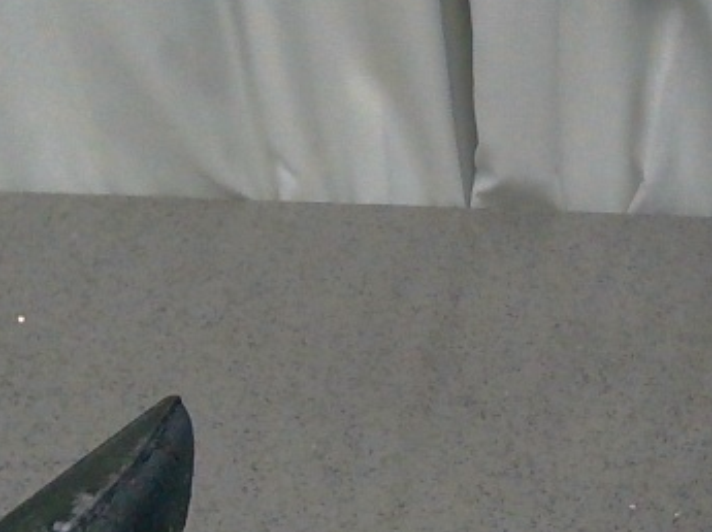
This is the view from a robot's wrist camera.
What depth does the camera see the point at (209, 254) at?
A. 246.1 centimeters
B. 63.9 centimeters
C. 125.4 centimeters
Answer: B.
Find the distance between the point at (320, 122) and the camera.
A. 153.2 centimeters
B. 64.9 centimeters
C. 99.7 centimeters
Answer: B.
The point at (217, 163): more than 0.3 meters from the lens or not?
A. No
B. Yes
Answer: B.
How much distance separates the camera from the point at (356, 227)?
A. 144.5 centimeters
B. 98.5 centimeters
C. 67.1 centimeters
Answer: C.
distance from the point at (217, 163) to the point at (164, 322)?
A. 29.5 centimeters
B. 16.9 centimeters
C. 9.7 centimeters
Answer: B.
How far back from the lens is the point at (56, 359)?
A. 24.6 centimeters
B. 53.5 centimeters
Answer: B.
